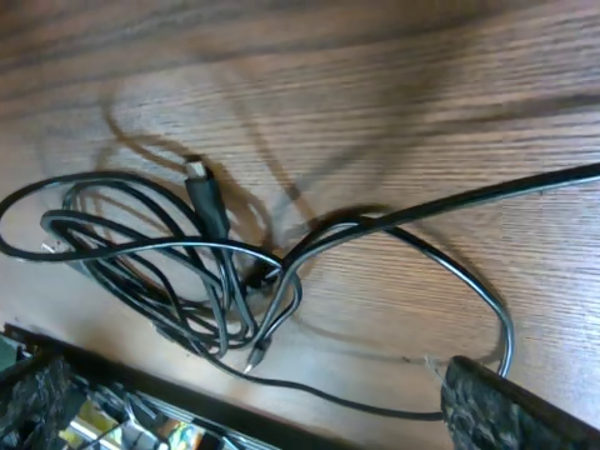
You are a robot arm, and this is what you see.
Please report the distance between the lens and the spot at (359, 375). 0.223 meters
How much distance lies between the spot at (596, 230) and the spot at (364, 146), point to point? 0.060 meters
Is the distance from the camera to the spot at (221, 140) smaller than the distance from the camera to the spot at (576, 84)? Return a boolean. false
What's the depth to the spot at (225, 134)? 0.129 meters
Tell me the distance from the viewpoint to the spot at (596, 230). 0.107 meters
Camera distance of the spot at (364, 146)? 0.114 meters
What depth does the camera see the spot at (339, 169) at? 0.123 meters
